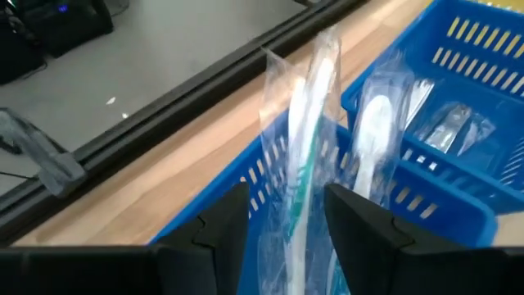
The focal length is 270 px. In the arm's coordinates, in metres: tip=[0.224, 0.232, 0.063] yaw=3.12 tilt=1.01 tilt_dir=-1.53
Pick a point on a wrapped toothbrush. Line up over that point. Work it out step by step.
Wrapped toothbrush: at (307, 147)
Going straight down, the gripper lands at: (289, 207)
Offset right in the picture: about 0.010 m
Offset up in the picture: about 0.027 m
Picture right, in the arm's axes = (cos(yaw), sin(yaw)) = (cos(3.12), sin(3.12)) = (-1.000, 0.022)
Picture up, in the arm's axes = (-sin(yaw), cos(yaw)) = (-0.022, -1.000)
Move = offset right * picture right + offset up * picture up = 0.010 * (-1.000, 0.022) + 0.027 * (-0.022, -1.000) = (-0.011, -0.027) m
New position = tip + move = (0.224, 0.232) + (-0.011, -0.027) = (0.213, 0.205) m
Length of the move = sqrt((-0.011)^2 + (-0.027)^2) = 0.029 m
Lined up before moving (within 0.02 m)? 0.029 >= 0.02, so no
